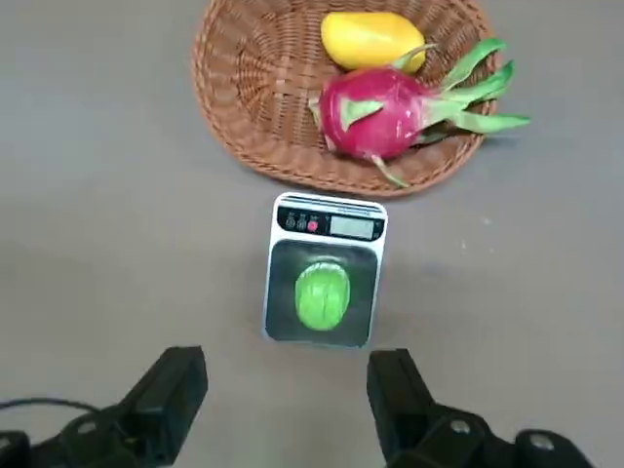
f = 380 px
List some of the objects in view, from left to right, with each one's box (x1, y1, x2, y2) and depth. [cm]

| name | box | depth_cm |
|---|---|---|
| brown wicker basket | [193, 0, 492, 197] | 47.5 |
| digital scale | [263, 192, 388, 347] | 49.0 |
| green vegetable | [294, 262, 350, 332] | 42.0 |
| pink dragon fruit | [308, 38, 529, 187] | 36.7 |
| yellow mango | [321, 12, 425, 72] | 41.2 |

